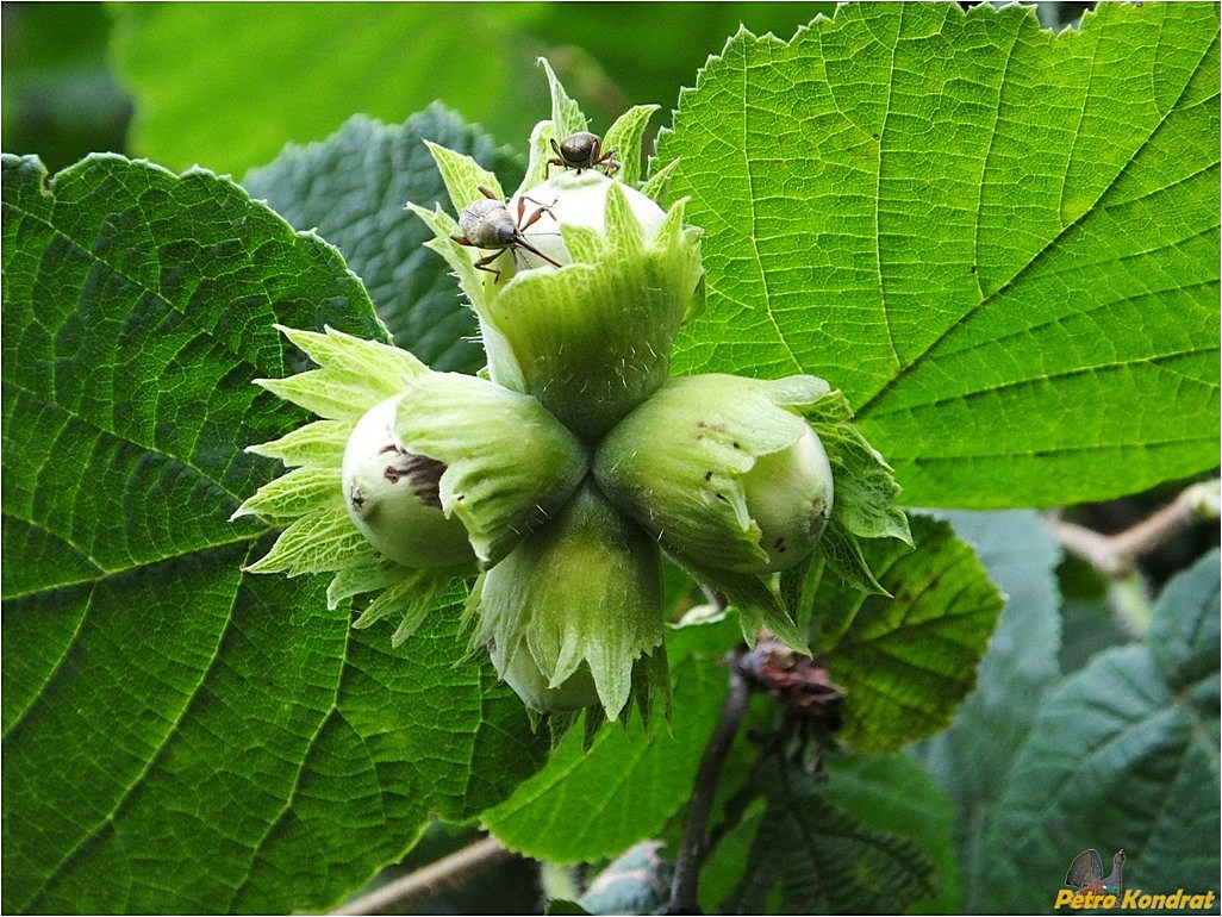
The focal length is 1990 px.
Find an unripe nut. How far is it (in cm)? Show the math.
Pixel: (398, 496)
Opposite edges: (357, 422), (438, 566)
Size in pixels = sqrt((438 - 357)**2 + (566 - 422)**2) = 165 px
Actual size ~ 1.5 cm
Depth = focal length * actual size / size in pixels = 1990 * 1.5 / 165 = 18.1 cm
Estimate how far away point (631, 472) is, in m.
0.183
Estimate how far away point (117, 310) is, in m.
0.214
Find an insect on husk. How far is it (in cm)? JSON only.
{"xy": [499, 229], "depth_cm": 18.0}
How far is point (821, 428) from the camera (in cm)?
18.5
